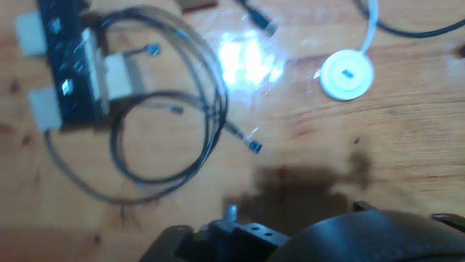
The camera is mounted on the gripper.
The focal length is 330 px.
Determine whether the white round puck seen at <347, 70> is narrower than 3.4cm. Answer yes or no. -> no
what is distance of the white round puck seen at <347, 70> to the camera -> approx. 39.2cm
